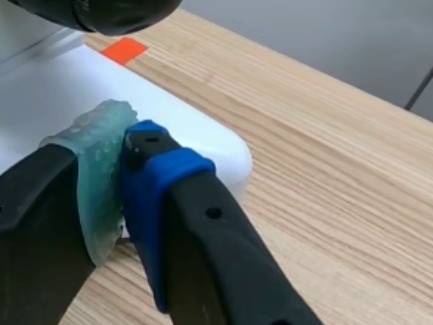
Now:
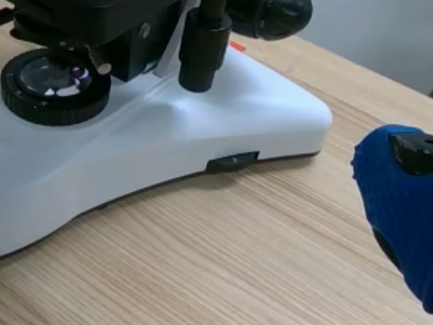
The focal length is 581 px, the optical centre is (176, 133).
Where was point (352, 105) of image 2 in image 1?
[295, 129]
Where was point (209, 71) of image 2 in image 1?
out of view
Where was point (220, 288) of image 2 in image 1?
out of view
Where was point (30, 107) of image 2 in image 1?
out of view
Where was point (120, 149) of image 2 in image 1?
out of view
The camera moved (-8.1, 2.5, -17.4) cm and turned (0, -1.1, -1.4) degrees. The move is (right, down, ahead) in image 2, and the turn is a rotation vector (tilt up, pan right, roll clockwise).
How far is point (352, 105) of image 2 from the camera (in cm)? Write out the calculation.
Match in image 1: (295, 129)
Lens distortion: small
With the camera's turn undone = (295, 129) rotated by (0, 1.1, 1.4) degrees = (307, 132)
Shift in x = 307 - 352 = -45 px
Pixels from centre = 307 - 176 = 131 px
Depth = (focal length * move right - pixels from centre * move ahead) / shift = (581 * (-8.1) - 131 * (-17.4)) / (-45) = (-4706.1 - (-2279.4)) / (-45) = -2426.7 / (-45) = 53.9 cm
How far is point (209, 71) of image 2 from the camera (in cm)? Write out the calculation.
Match in image 1: out of view, so can't triangulate
Depth by eye: about 34.9 cm
